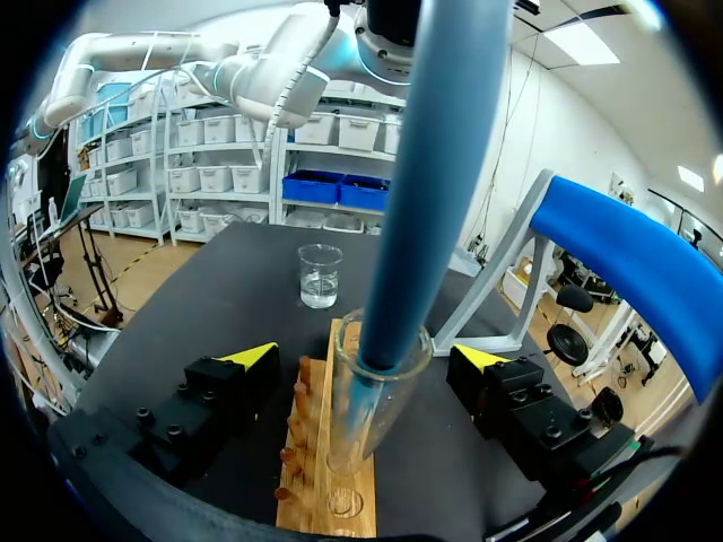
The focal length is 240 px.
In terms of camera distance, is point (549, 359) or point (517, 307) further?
point (517, 307)

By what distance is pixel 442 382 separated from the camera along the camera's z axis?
0.264 meters

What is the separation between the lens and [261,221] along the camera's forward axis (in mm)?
1771

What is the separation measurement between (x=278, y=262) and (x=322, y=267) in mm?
181

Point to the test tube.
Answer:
(367, 422)

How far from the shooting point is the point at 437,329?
0.356 metres

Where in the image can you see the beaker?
[321, 276]

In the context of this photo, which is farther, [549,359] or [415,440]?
[549,359]

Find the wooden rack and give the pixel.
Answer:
(321, 480)

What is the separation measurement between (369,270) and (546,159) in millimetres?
2890

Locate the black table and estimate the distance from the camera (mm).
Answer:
[168,333], 241 mm

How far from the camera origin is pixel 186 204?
1.906 metres

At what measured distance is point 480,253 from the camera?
8.296ft

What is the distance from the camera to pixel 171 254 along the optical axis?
167.4cm

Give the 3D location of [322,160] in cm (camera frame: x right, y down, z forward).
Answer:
(-41.2, -96.8, 206.4)

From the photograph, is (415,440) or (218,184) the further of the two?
(218,184)

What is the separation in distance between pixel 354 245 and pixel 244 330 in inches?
13.87

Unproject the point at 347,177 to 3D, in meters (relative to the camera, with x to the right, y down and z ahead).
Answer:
(-0.175, -0.788, 2.073)

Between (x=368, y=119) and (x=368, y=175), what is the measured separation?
805 mm

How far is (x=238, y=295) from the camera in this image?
351 mm

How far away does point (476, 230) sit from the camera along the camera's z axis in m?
2.406

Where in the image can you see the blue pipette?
(425,192)
